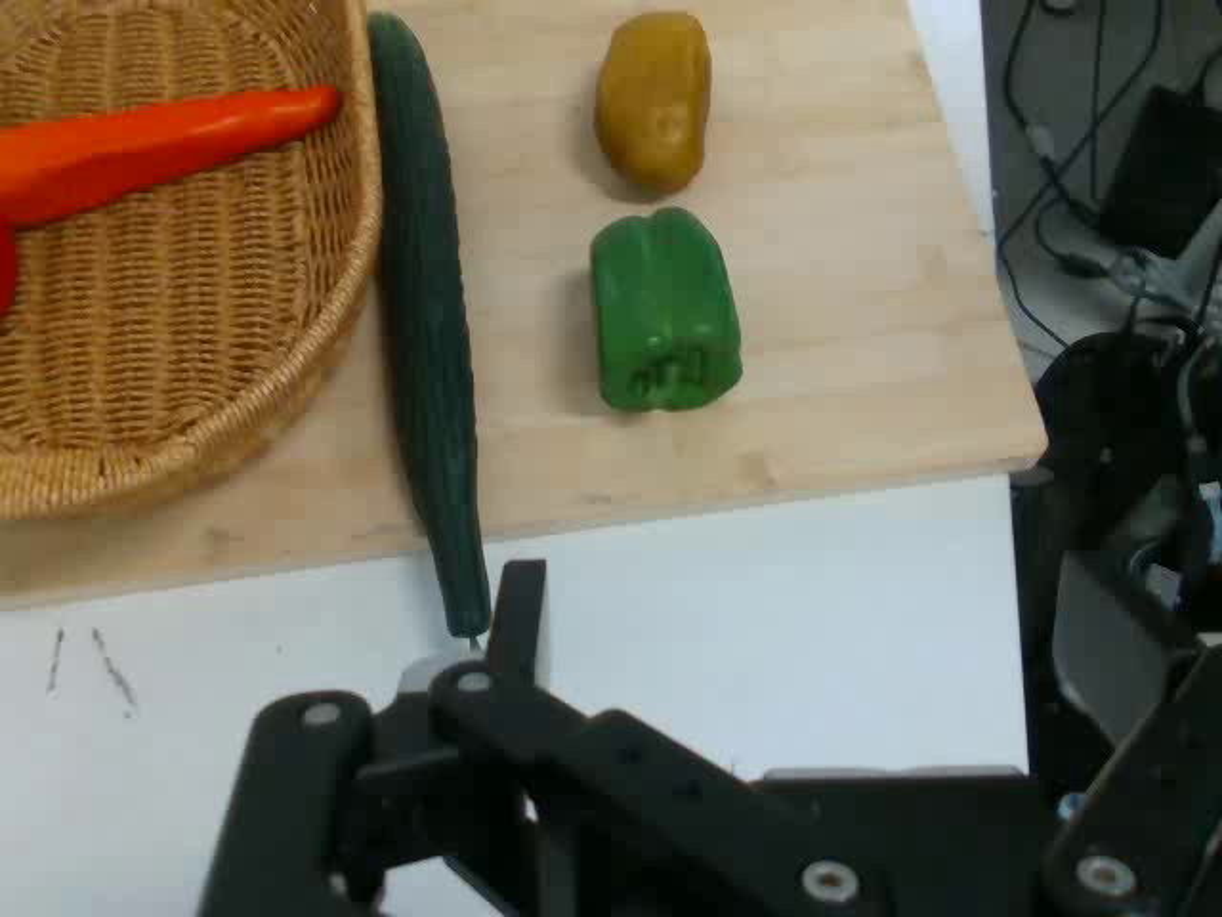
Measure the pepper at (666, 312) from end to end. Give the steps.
Physical span ≈ 8.7 cm
Opposite edges: (658, 210), (674, 410)
Apparent span = √((674 − 658)² + (410 − 210)²) = 201 px
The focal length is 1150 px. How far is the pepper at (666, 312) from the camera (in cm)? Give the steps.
Depth = focal length × physical span / apparent span = 1150 × 8.7 / 201 = 49.8 cm
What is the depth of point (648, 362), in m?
0.47
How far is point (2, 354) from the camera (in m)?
0.52
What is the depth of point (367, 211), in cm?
47.9
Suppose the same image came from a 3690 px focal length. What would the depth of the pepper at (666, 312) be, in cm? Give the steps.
Depth = focal length × physical span / apparent span = 3690 × 8.7 / 201 = 159.7 cm
